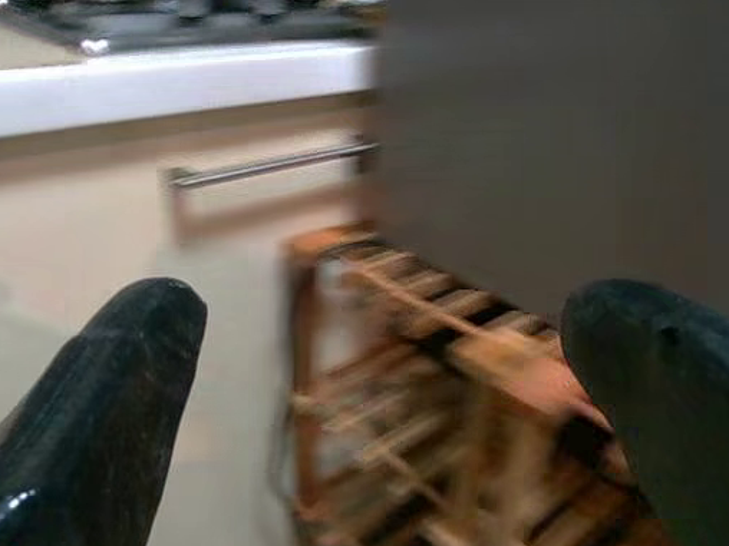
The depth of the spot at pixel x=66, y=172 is 382 mm.
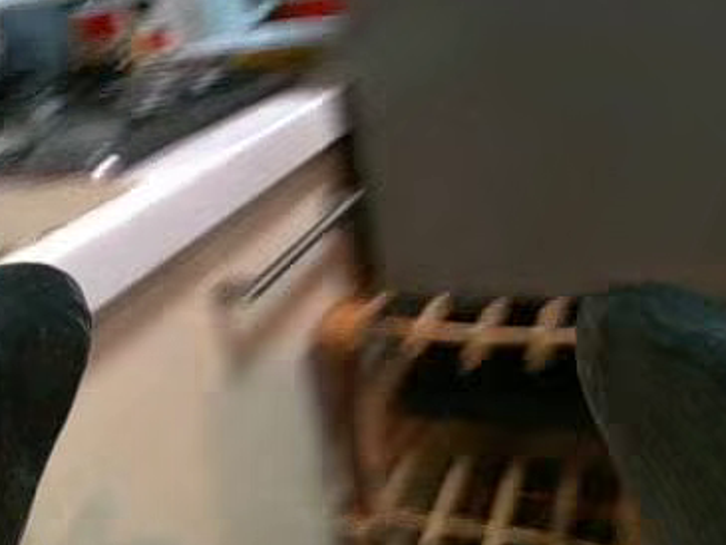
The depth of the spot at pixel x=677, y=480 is 86 mm.
